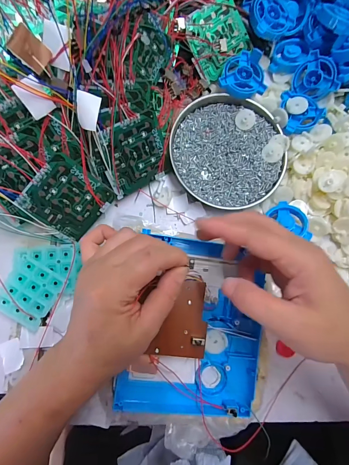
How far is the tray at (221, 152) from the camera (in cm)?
33.2
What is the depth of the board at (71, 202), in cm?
28.3
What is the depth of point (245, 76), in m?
0.319
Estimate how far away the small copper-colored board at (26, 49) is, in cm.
21.6
